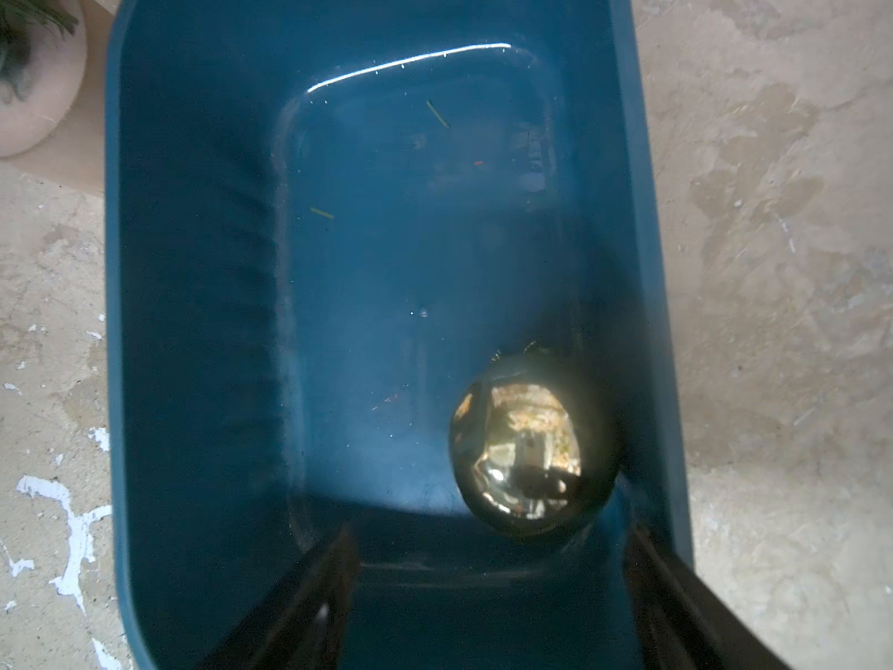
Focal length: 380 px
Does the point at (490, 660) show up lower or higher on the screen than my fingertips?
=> lower
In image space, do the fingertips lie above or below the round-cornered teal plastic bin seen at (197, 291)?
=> below
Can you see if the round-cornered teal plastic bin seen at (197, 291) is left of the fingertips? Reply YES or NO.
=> YES
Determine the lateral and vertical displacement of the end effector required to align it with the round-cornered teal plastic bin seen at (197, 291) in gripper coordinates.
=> left by 4.4 in, up by 1.5 in
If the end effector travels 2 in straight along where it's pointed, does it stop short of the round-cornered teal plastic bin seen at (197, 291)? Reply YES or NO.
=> YES
